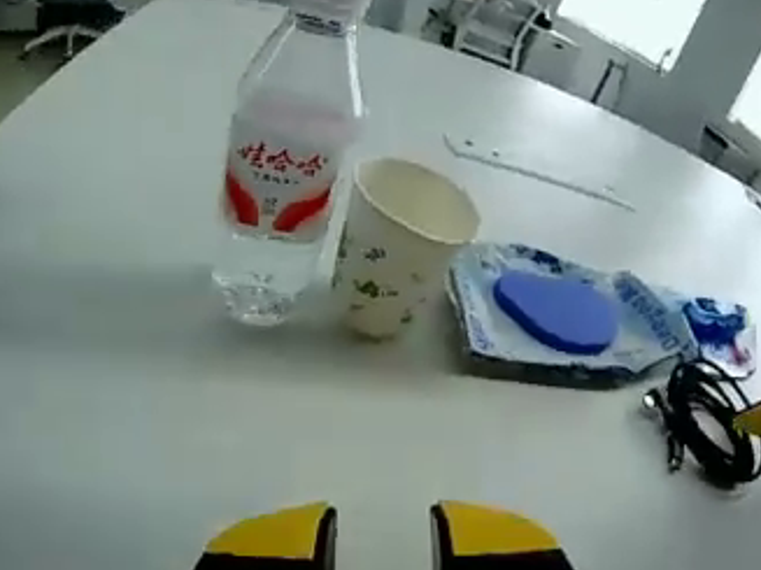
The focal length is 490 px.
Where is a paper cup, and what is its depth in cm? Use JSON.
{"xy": [378, 254], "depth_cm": 23.0}
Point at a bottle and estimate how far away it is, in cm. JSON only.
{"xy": [301, 108], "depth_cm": 17.6}
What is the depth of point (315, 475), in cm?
19.8
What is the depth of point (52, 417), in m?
0.169
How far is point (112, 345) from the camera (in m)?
0.208
